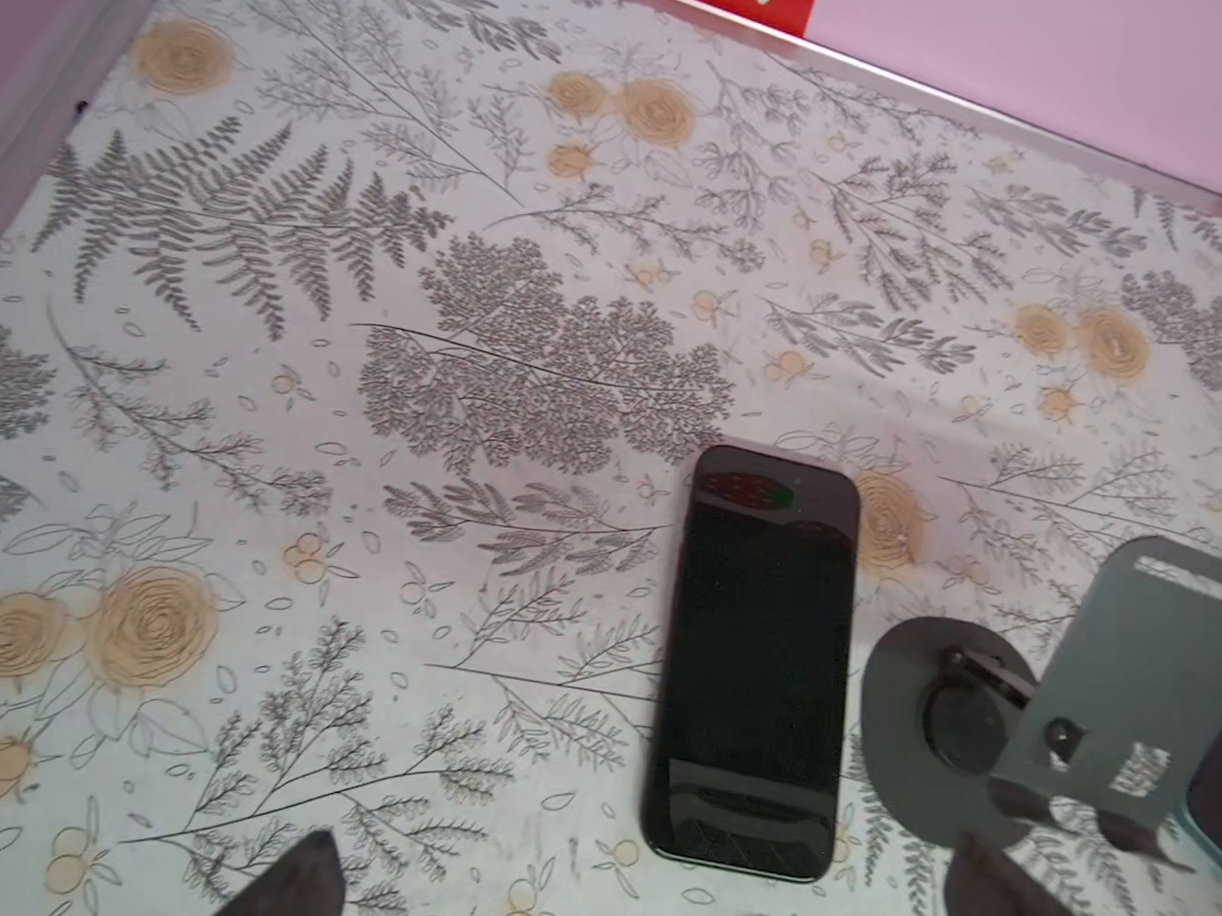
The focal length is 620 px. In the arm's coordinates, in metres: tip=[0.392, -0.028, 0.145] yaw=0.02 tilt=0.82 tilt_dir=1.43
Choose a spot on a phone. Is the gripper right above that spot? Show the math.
Phone: at (750, 729)
Where the gripper would land: (589, 791)
Error right in the image ≈ 0.057 m
Error up in the image ≈ 0.019 m
Image right, in the arm's axes = (cos(yaw), sin(yaw)) = (cos(0.02), sin(0.02)) = (1.000, 0.020)
Image up, in the arm's axes = (-sin(yaw), cos(yaw)) = (-0.020, 1.000)
Move = error right * image right + error up * image up = 0.057 * (1.000, 0.020) + 0.019 * (-0.020, 1.000) = (0.057, 0.020) m
Goal = tip + move = (0.392, -0.028) + (0.057, 0.020) = (0.449, -0.008) m
Distance to move = sqrt(0.057^2 + 0.020^2) = 0.060 m
Lined up (within 0.02 m)? 0.060 >= 0.02, so no
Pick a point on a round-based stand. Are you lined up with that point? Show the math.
Round-based stand: at (945, 679)
Where the gripper would land: (589, 791)
Error right in the image ≈ 0.140 m
Error up in the image ≈ 0.036 m
Image right, in the arm's axes = (cos(yaw), sin(yaw)) = (cos(0.02), sin(0.02)) = (1.000, 0.020)
Image up, in the arm's axes = (-sin(yaw), cos(yaw)) = (-0.020, 1.000)
Move = error right * image right + error up * image up = 0.140 * (1.000, 0.020) + 0.036 * (-0.020, 1.000) = (0.139, 0.039) m
Goal = tip + move = (0.392, -0.028) + (0.139, 0.039) = (0.531, 0.011) m
Distance to move = sqrt(0.139^2 + 0.039^2) = 0.144 m
Lined up (within 0.02 m)? 0.144 >= 0.02, so no
